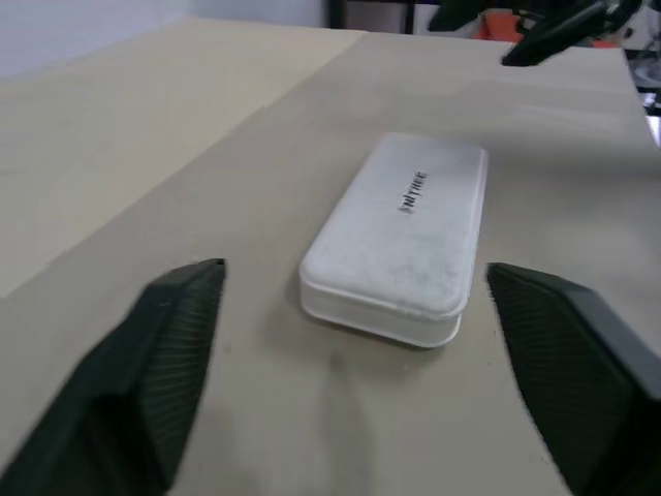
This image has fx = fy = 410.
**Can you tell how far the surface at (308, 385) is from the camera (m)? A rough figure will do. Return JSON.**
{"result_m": 0.17}

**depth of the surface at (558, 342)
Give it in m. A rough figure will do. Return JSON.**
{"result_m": 0.07}

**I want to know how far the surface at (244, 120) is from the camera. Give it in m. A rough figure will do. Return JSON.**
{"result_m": 0.40}

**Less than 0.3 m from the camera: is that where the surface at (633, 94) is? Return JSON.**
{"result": false}

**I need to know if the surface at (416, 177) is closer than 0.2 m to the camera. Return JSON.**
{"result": false}

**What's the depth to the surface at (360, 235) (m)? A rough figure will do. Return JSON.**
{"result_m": 0.21}

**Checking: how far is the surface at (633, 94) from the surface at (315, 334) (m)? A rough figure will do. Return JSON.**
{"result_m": 0.49}

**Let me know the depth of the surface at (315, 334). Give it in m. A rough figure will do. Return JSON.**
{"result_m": 0.19}

